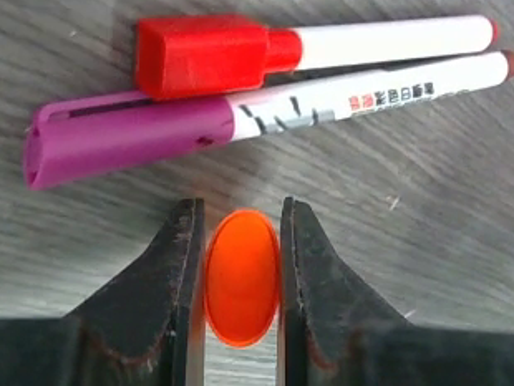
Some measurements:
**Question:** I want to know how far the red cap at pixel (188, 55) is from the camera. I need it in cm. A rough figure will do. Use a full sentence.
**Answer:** The camera is separated from the red cap at pixel (188, 55) by 12 cm.

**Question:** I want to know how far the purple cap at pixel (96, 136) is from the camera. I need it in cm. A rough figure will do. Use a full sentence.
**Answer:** The camera is separated from the purple cap at pixel (96, 136) by 12 cm.

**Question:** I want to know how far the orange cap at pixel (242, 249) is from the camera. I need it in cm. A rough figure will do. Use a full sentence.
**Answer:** The camera is separated from the orange cap at pixel (242, 249) by 13 cm.

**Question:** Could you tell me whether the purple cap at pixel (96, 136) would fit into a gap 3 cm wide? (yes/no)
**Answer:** yes

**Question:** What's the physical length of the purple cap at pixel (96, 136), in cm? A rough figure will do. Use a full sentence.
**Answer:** The longest visible dimension of the purple cap at pixel (96, 136) is 4 cm.

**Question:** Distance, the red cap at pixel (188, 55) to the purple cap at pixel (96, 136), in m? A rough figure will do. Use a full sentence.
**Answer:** The estimated distance from the purple cap at pixel (96, 136) to the red cap at pixel (188, 55) is 0.02 m.

